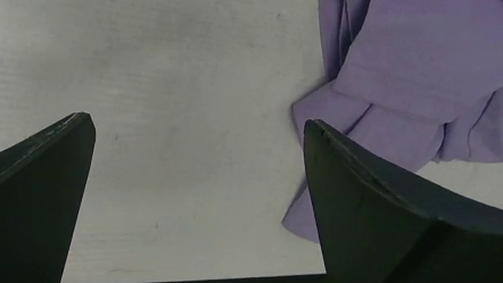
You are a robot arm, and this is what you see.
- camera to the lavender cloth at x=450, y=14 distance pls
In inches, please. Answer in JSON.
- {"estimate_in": 10.6}
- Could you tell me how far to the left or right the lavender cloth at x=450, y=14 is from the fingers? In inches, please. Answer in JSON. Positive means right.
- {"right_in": 5.8}
